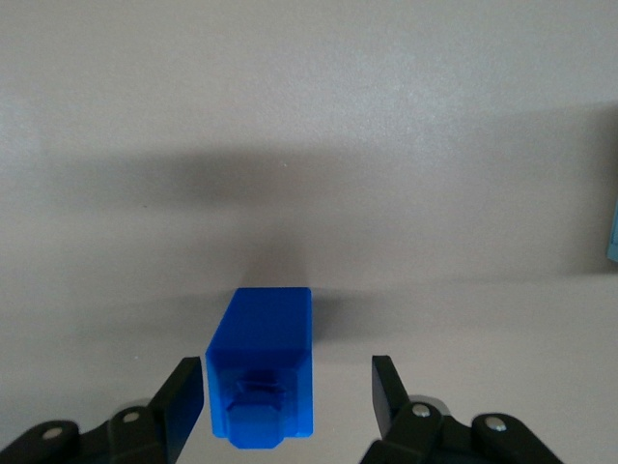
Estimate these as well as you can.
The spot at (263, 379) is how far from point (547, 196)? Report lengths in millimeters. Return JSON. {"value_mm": 182}
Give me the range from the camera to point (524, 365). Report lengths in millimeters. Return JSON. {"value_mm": 233}
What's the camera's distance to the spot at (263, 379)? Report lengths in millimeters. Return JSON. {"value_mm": 153}
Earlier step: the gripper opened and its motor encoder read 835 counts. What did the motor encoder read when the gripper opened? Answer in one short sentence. The motor encoder read 835 counts.
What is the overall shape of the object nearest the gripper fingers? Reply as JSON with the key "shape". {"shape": "rectangular block"}
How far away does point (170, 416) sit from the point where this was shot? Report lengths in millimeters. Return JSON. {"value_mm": 113}
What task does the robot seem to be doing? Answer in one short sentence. The gripper seems to be lining up to grasp a blue plastic object.
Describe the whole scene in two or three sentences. Two black gripper fingers reach in from the bottom of the view, with a blue blocky plastic object between them. The object is on a plain, pale grey surface with soft shadows across it. Part of a lighter blue item shows at the right edge.
